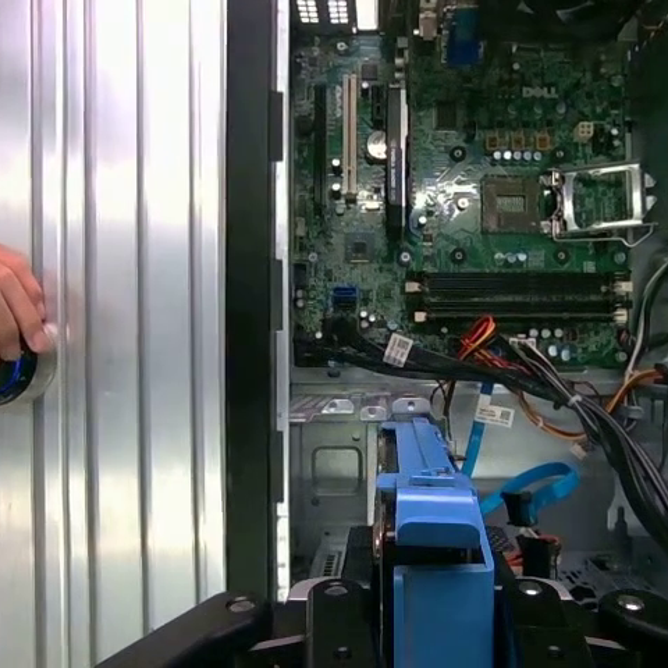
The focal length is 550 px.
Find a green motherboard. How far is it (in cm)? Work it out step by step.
Pixel: (510, 117)
Endpoints: (459, 335), (462, 67)
Span in the image = sqrt((462 - 459)^2 + (335 - 67)^2) = 268 px
Physical span ≈ 19.7 cm
Distance = focal length * physical span / span in the image = 550 * 19.7 / 268 = 40.4 cm
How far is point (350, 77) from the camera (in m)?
0.392
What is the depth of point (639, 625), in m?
0.102
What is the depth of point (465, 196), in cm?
40.1
